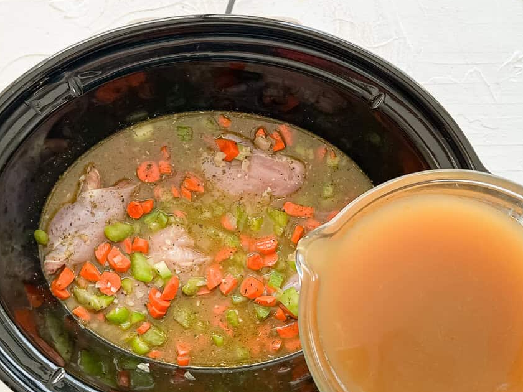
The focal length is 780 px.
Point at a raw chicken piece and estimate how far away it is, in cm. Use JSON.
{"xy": [84, 221], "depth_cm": 56.9}
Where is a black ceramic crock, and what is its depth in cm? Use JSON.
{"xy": [79, 118], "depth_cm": 52.5}
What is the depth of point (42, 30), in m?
0.553
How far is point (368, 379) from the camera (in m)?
0.411
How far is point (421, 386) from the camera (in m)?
0.405
